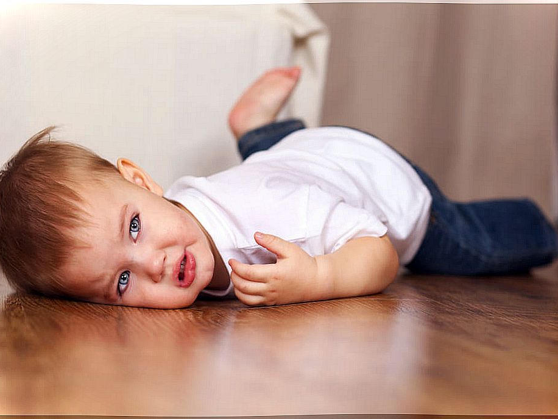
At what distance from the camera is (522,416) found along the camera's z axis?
15.8 inches

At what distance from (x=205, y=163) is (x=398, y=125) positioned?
1.08m

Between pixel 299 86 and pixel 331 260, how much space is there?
2.74 ft

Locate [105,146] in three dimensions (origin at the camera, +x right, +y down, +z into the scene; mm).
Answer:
(-328, -119, 1265)

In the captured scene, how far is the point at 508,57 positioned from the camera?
2.47 metres

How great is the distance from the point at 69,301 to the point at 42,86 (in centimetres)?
62

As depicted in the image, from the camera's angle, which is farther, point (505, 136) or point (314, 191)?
point (505, 136)

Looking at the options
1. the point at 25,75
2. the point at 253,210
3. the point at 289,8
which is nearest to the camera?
the point at 253,210

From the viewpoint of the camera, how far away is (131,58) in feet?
4.34

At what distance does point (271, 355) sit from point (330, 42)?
1705mm

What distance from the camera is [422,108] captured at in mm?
2302

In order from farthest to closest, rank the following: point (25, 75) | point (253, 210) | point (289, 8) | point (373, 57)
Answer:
point (373, 57) → point (289, 8) → point (25, 75) → point (253, 210)

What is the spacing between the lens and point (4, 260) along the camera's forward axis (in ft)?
2.59

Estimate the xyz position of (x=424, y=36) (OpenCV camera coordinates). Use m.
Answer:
(0.49, -0.59, 2.25)

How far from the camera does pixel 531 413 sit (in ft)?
1.32

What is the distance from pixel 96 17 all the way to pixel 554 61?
2017 mm

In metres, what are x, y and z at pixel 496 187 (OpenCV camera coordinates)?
(0.82, -0.08, 2.52)

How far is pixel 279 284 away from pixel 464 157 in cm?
186

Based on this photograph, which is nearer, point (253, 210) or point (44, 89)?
point (253, 210)

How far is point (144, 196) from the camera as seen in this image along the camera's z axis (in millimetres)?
784

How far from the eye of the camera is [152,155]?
1.31 metres

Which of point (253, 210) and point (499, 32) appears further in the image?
point (499, 32)

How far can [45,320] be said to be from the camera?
634 millimetres
